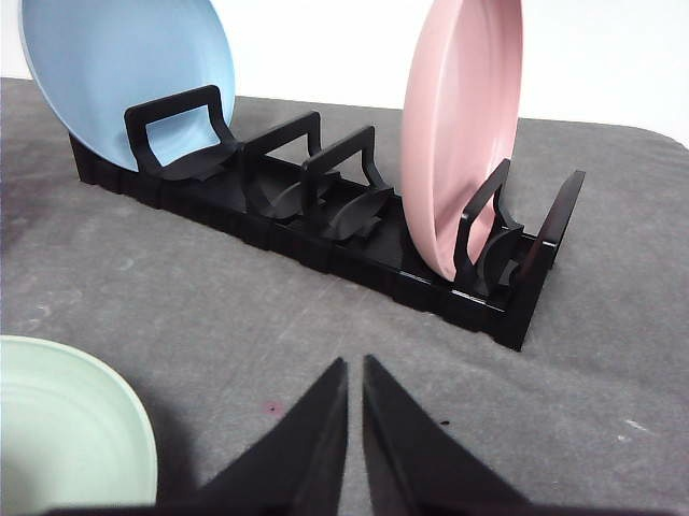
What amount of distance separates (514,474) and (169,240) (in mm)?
283

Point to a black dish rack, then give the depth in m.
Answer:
[322, 220], 0.358 m

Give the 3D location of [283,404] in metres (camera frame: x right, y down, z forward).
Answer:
(-0.037, 0.078, 0.255)

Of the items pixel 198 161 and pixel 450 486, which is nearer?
pixel 450 486

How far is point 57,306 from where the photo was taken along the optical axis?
0.303m

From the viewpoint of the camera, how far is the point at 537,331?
31.9 centimetres

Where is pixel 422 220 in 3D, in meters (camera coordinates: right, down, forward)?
(0.036, -0.019, 0.257)

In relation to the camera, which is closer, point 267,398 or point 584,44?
point 267,398

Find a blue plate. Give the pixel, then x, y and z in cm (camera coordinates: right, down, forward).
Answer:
(124,65), at (-19.9, -16.6, 42.4)

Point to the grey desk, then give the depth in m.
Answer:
(162,290), 0.323 m

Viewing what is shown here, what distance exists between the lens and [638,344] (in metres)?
0.316

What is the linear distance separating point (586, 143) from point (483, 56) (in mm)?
350

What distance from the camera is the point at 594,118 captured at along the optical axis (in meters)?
0.696

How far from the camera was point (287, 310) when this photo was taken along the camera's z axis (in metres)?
0.317

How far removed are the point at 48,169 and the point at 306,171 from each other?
28.2 cm

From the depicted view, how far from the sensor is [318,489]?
74mm

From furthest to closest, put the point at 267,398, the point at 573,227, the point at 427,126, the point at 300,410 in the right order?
the point at 573,227 > the point at 267,398 > the point at 427,126 > the point at 300,410

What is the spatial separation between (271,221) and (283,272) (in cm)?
4.1

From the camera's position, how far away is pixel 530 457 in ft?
0.790

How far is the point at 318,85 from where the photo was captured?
27.05 inches
